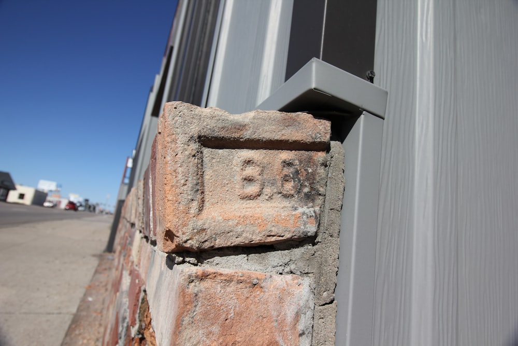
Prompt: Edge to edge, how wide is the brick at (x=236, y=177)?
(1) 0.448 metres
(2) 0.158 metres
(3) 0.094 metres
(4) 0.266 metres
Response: (3)

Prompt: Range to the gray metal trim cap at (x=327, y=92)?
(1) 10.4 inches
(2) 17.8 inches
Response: (1)

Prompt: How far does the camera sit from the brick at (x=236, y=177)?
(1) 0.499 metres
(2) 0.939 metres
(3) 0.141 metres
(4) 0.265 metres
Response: (4)

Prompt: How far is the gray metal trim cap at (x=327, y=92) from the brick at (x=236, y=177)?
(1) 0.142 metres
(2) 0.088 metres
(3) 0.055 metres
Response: (2)

